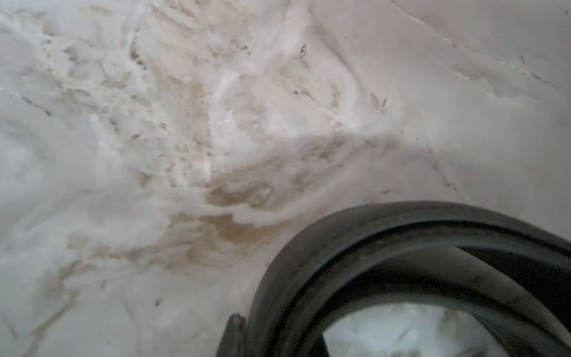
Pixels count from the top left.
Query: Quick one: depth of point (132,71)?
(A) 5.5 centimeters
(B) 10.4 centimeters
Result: (B)
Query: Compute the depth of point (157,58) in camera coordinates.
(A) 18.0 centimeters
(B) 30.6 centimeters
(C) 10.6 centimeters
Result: (C)
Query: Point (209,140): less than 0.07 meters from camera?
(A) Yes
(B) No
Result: (B)
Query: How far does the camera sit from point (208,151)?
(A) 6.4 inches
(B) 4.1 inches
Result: (B)
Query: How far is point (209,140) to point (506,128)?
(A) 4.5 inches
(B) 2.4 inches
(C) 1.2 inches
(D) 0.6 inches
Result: (A)
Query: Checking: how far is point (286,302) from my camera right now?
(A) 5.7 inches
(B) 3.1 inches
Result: (B)
